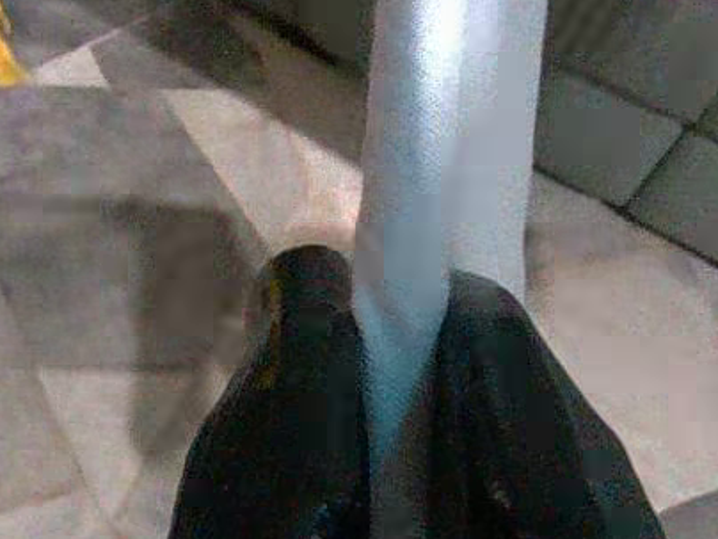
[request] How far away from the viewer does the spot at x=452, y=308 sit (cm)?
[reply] 7.3 cm
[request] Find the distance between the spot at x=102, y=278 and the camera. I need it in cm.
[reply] 82.4 cm
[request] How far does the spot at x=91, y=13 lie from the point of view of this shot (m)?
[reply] 1.077 m
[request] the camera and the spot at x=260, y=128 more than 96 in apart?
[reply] no
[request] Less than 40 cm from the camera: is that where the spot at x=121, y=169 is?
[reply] no
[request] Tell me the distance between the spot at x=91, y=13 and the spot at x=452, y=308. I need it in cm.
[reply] 116.0 cm
